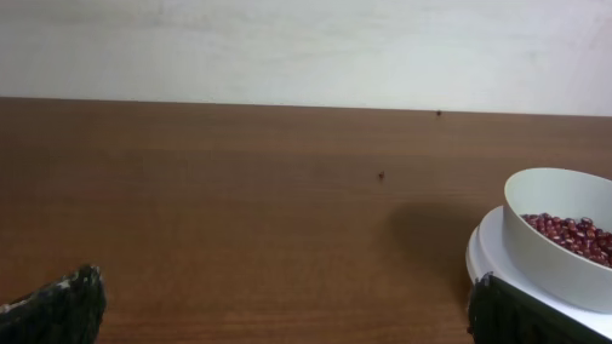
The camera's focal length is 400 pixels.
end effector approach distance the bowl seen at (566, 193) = 0.207 m.
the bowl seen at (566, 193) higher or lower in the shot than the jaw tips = Higher.
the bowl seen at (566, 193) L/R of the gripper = Right.
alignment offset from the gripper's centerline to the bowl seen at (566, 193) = 0.227 m right; 0.099 m down.
